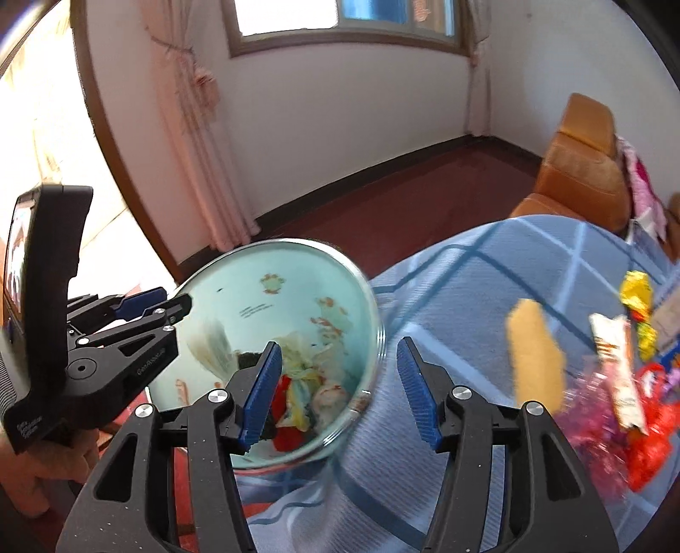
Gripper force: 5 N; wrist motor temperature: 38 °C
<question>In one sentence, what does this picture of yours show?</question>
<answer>It shows a gripper over a cloth-covered surface in a room, with an open bin of rubbish and some loose wrappers.</answer>
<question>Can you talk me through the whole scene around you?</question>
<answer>I'm looking over a surface covered with a blue checked cloth, with a round pale green bin holding some rubbish on one side and a yellow sponge-like piece and shiny wrappers on the other. Another black gripper device is held in a hand at the left. Behind are a brown chair, a window, pink curtains and a dark red floor.</answer>
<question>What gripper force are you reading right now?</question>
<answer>5 N</answer>
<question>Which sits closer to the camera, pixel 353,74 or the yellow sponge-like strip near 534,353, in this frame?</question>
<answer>The yellow sponge-like strip near 534,353.</answer>
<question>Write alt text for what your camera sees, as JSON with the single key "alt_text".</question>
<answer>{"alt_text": "Black gripper jaws with blue pads above a blue checked cloth, with a pale green bin and colourful wrappers nearby"}</answer>
